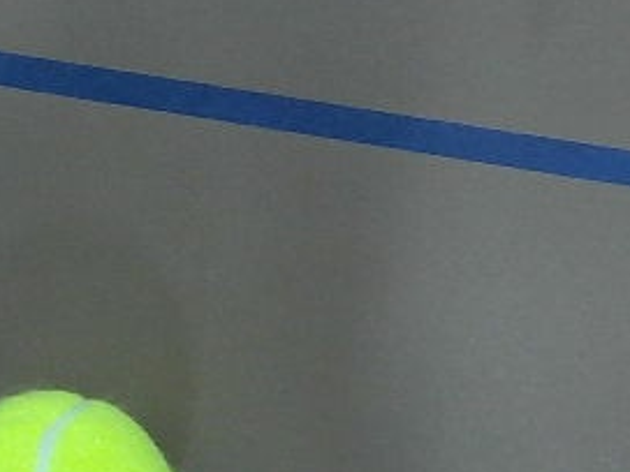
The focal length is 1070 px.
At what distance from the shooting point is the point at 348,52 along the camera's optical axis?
0.304m

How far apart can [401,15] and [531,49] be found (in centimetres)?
3.8

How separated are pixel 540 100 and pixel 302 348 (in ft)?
0.327

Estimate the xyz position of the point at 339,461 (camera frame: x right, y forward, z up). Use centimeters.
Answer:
(0.7, 32.3, -6.6)

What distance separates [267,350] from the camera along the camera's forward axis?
0.319 metres

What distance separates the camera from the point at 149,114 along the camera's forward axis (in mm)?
310

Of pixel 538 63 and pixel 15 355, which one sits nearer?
pixel 538 63

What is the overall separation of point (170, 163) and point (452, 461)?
120mm

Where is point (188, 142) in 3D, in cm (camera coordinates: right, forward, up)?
(-3.7, 31.0, 2.7)

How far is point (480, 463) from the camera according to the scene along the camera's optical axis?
322 millimetres

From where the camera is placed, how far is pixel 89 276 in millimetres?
318

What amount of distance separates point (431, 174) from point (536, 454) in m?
0.087

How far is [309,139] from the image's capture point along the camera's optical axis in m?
0.309

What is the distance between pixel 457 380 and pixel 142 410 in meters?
0.093

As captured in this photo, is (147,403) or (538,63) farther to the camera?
(147,403)

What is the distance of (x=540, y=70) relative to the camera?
0.303 metres

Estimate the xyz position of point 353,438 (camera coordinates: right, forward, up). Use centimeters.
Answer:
(1.1, 32.2, -5.9)

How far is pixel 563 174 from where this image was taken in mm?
307

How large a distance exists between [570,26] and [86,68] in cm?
14.0

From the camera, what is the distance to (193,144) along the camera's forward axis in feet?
1.018
